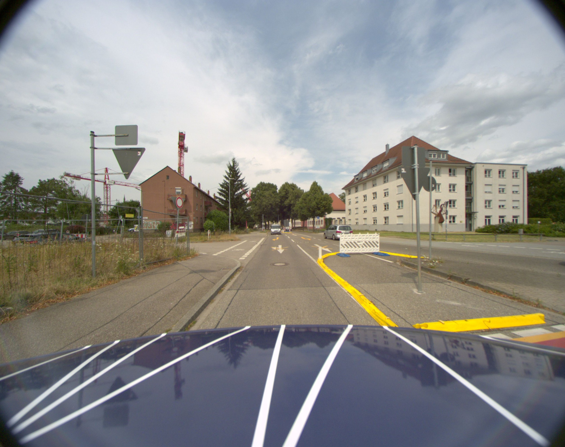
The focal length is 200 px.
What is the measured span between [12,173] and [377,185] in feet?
352

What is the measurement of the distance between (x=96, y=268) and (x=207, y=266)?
354cm

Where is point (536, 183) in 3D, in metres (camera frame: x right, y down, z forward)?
(71.14, -11.85, 55.68)

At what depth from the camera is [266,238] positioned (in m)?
24.8

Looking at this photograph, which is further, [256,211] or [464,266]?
[256,211]

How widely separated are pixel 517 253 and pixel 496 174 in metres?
35.7

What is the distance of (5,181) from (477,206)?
122 m

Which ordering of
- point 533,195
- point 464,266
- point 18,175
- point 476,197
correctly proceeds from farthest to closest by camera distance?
point 18,175, point 533,195, point 476,197, point 464,266

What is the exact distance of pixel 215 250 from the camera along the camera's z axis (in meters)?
14.5

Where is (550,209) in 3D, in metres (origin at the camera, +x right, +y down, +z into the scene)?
(71.12, -4.27, 52.94)

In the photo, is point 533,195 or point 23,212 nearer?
point 533,195

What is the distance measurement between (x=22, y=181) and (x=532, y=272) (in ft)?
363

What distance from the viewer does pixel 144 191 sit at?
122 feet

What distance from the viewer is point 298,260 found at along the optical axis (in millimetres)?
9707

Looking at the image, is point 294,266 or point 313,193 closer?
point 294,266

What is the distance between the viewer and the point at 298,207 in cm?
5210

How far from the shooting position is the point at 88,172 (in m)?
4.55

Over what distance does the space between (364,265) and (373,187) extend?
3978cm

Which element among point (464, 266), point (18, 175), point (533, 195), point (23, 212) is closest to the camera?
point (464, 266)

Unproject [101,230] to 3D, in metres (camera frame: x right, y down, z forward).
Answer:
(-32.36, 0.89, 35.18)

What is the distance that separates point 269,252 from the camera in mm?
12387

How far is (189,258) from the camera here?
9.17 metres

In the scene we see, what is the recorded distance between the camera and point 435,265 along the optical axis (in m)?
7.00
